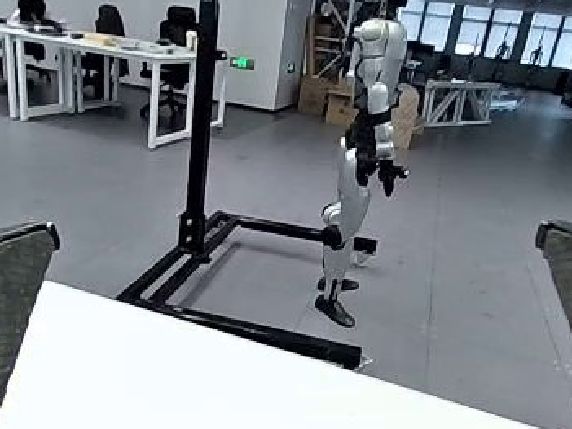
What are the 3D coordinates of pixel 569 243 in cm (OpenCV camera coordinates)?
(4.9, 0.5, 8.4)

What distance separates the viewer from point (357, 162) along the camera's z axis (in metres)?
1.609

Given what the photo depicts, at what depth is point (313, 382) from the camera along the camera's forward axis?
0.478 m

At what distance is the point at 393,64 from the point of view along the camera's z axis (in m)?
1.575

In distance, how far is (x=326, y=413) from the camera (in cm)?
44.4

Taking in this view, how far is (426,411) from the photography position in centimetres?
45.9

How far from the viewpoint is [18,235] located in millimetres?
87

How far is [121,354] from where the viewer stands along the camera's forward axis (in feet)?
1.598

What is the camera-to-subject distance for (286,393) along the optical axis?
1.511 ft

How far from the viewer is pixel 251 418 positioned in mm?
429

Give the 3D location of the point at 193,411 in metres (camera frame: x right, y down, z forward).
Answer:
(-0.079, 0.169, 0.430)
